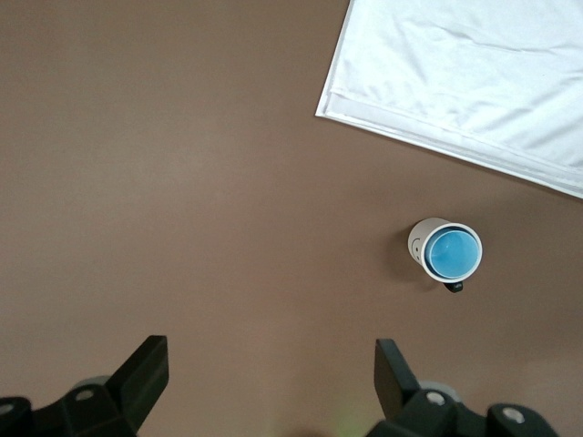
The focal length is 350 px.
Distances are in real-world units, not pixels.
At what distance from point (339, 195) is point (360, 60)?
0.739ft

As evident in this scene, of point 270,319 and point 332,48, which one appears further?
point 270,319

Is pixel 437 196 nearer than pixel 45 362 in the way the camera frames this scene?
Yes

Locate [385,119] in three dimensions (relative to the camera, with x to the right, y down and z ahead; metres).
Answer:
(0.154, -0.173, 0.592)

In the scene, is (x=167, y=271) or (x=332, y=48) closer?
(x=332, y=48)

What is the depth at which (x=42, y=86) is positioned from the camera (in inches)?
23.58

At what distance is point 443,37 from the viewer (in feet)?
1.877

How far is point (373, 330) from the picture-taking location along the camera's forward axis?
2.159ft

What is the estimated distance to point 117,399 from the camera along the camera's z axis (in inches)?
4.43

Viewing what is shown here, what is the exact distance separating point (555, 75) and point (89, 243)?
855 millimetres

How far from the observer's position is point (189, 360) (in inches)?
26.57

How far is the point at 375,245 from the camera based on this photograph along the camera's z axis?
0.632m

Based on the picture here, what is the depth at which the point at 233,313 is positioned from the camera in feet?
2.157

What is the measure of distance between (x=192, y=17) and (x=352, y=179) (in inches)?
14.92

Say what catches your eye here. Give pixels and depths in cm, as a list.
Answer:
- blue cup [454, 254]: 54.9 cm
- white mug [420, 236]: 57.5 cm

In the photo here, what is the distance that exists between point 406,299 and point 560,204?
1.031ft

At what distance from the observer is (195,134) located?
1.993 ft

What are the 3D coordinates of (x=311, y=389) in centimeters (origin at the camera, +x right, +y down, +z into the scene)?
(3.4, 32.3, 68.0)
